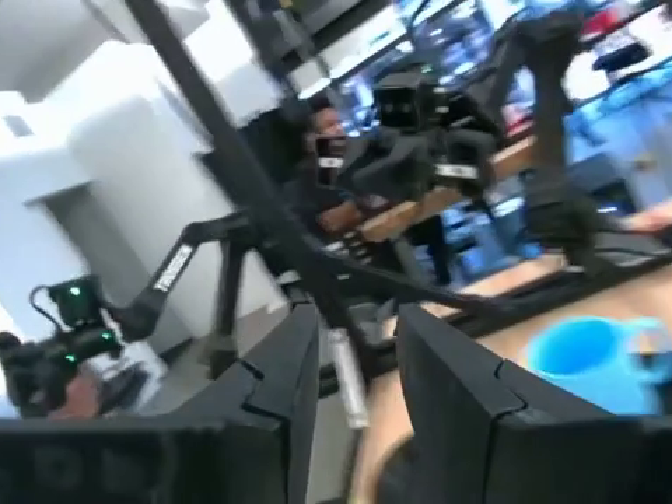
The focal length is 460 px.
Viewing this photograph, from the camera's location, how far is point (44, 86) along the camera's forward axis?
432.0cm

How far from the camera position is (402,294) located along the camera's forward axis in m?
0.680

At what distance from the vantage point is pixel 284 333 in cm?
8.7

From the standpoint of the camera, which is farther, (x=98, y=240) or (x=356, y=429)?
(x=98, y=240)

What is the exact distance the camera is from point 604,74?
371.8 centimetres

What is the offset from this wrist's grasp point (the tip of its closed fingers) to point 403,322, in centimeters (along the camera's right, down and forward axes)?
(0.6, -0.4, -1.5)

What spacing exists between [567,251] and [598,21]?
3821 millimetres

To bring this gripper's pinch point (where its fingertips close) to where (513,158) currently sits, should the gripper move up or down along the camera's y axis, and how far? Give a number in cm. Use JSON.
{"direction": "up", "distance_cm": 14.5}

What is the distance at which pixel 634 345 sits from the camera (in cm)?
48.4

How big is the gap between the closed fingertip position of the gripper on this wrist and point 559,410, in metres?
0.054

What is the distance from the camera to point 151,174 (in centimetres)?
444.1

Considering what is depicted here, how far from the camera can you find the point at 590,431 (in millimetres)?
41

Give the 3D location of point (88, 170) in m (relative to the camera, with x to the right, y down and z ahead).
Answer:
(-2.514, -0.832, 4.548)

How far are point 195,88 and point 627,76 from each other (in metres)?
4.135

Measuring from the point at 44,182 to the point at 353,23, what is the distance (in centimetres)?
333.6

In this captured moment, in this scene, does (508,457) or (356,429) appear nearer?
(508,457)

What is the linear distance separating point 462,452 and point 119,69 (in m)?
4.927

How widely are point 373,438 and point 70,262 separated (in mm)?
4502

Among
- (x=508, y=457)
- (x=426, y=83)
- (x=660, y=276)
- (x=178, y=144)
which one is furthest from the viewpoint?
(x=178, y=144)

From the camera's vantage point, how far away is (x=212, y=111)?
62.8 cm

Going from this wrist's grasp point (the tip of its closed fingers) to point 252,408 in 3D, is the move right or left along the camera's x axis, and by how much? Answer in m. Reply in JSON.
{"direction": "left", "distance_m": 0.019}

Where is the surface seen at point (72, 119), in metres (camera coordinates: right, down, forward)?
(-2.609, -1.307, 4.409)

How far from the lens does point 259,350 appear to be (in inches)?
3.12

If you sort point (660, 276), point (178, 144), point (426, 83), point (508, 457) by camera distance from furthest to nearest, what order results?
point (178, 144), point (660, 276), point (426, 83), point (508, 457)

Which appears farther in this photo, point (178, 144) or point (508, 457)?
point (178, 144)

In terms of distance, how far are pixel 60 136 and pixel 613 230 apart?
510.9 cm

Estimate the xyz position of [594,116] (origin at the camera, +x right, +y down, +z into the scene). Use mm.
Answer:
(2168, -1135, 3852)
